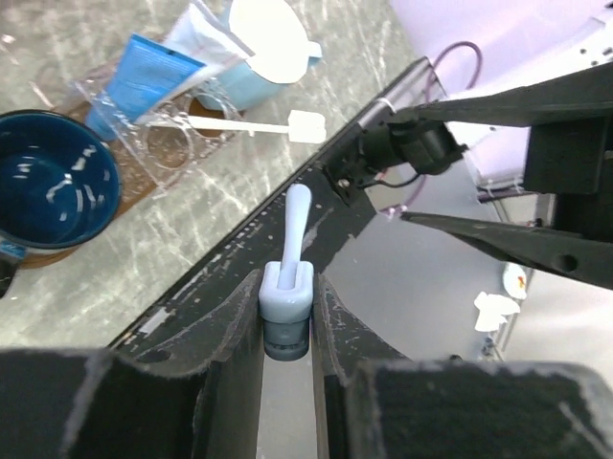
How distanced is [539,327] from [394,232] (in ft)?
2.912

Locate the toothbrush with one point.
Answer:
[295, 224]

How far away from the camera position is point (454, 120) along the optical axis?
214 mm

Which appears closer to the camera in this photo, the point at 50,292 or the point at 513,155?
the point at 50,292

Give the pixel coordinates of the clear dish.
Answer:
[166, 142]

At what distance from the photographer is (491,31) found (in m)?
0.692

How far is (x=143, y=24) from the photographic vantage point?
42.7cm

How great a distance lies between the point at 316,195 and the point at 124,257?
0.852ft

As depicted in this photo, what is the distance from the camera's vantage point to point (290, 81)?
36.3cm

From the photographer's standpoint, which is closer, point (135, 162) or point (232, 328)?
point (232, 328)

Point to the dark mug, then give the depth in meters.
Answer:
(37,182), 0.319 meters

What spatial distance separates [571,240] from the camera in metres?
0.186

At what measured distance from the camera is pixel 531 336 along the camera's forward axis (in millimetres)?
1303

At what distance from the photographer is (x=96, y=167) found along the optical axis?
0.295m

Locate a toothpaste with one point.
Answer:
(133,81)

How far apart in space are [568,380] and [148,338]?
409mm

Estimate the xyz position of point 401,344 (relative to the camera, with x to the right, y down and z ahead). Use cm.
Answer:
(14.7, 17.8, 63.5)

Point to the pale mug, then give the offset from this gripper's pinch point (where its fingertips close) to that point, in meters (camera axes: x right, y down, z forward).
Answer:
(261, 29), offset (-0.033, -0.192, 0.208)

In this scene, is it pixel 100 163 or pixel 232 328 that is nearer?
pixel 232 328

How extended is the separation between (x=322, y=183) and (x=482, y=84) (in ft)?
1.367

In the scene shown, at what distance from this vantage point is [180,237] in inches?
16.83

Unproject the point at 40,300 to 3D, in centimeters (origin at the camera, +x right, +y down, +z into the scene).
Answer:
(-22.1, 5.9, 34.1)
